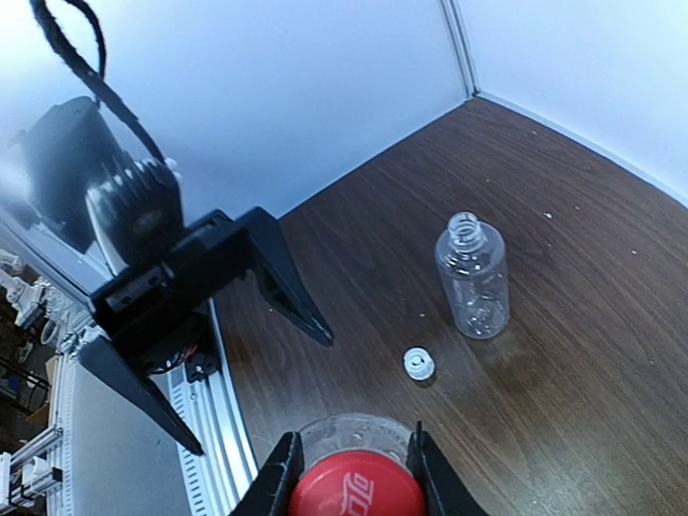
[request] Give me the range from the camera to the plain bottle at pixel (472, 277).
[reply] about 32.0 centimetres
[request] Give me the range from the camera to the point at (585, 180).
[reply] about 48.4 centimetres
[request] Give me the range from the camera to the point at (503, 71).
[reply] about 64.3 centimetres
